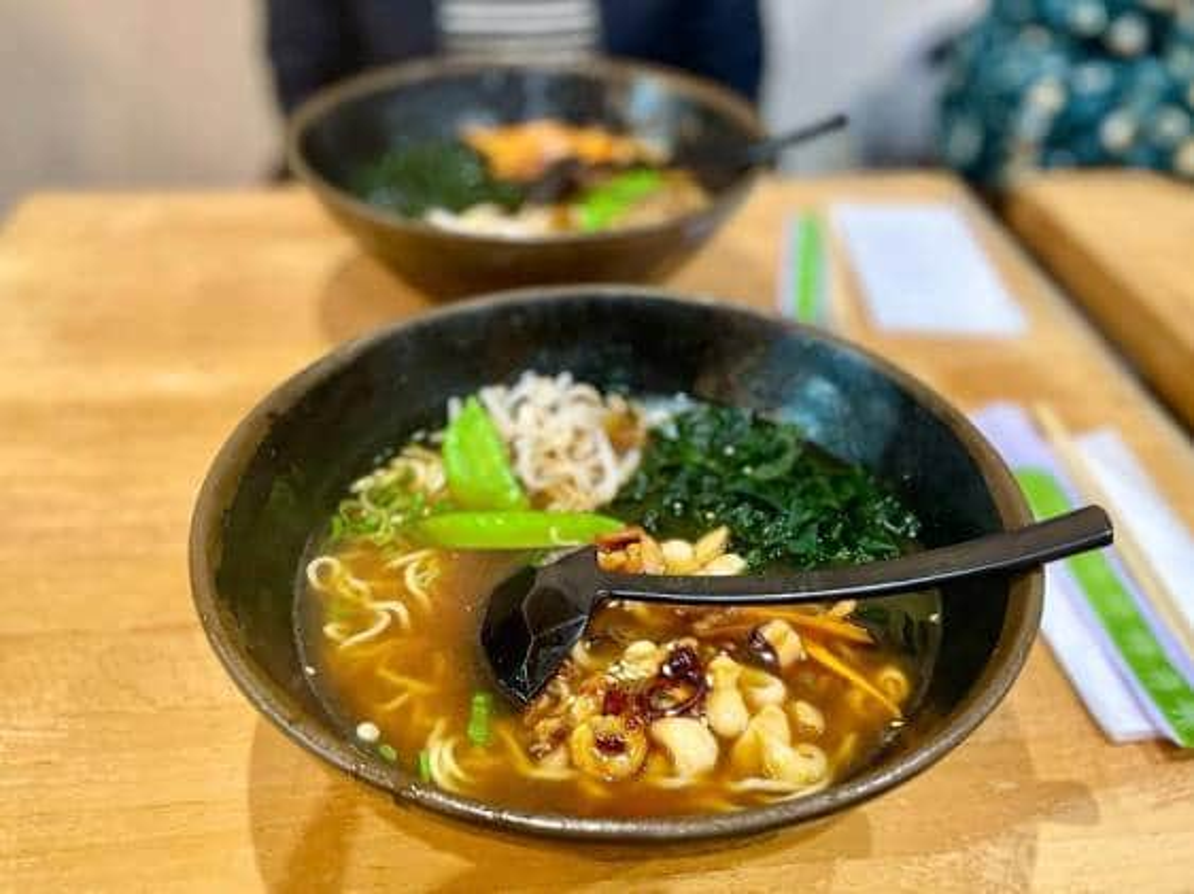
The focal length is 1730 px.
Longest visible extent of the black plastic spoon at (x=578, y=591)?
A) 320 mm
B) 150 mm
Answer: B)
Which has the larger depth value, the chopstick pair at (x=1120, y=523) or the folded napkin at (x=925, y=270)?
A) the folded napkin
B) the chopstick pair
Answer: A)
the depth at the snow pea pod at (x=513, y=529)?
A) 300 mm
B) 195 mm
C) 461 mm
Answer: C)
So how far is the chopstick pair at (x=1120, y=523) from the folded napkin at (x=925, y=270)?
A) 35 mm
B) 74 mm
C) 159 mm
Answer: C)
